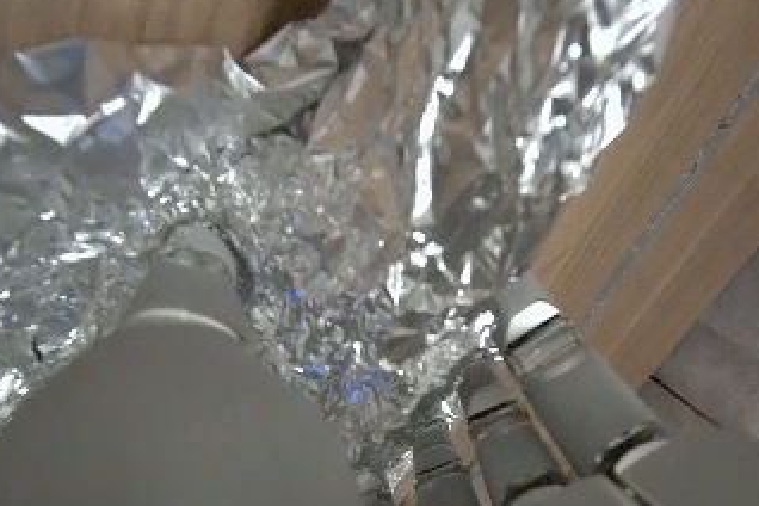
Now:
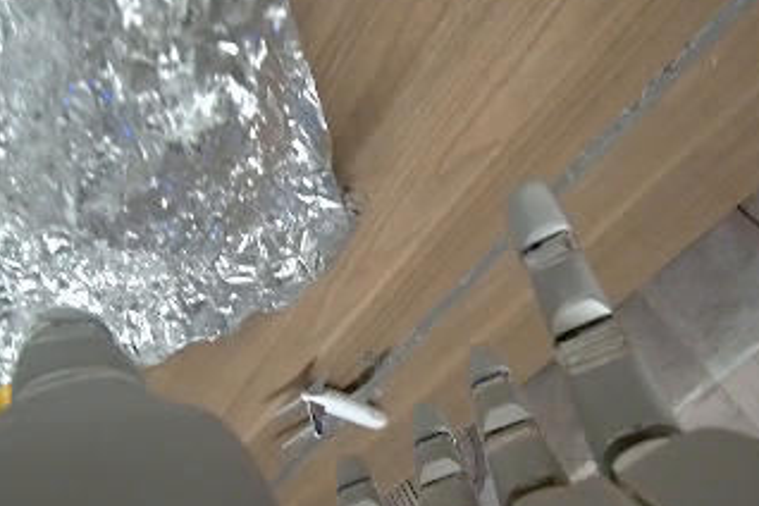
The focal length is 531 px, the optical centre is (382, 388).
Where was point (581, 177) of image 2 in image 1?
[645, 247]
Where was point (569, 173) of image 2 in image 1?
[634, 247]
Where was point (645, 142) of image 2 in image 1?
[703, 193]
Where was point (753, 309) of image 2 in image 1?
out of view
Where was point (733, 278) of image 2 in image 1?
out of view
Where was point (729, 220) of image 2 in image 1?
out of view
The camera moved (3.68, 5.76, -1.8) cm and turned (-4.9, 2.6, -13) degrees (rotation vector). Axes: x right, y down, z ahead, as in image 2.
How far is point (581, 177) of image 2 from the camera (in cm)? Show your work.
Same point in image 1: (645, 247)
Lens distortion: small, but non-square pixels can throw off triangulation
Depth by eye ≈ 36.1 cm
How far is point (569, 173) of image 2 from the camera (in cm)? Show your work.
Same point in image 1: (634, 247)
Lens distortion: small, but non-square pixels can throw off triangulation
Depth by eye ≈ 35.0 cm
